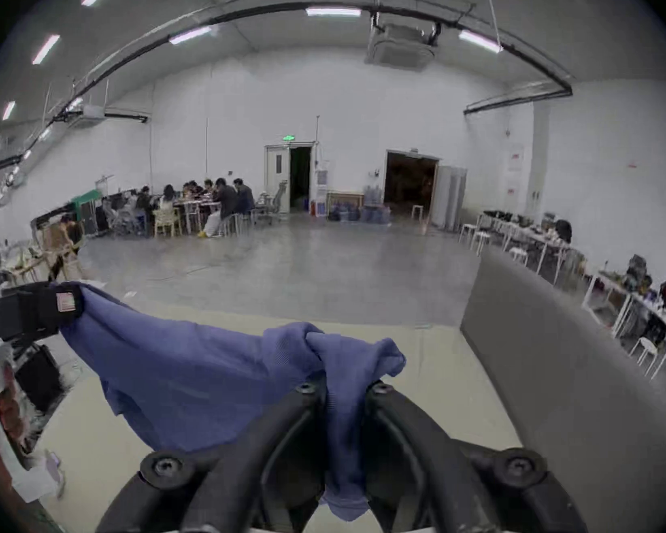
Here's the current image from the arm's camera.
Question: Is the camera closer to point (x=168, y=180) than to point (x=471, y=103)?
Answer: nope

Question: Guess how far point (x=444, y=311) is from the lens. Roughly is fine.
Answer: That's 8 feet.

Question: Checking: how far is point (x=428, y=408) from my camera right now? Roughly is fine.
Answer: Close to 2 feet.

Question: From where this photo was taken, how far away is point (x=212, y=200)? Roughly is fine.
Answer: The depth is 14 feet.

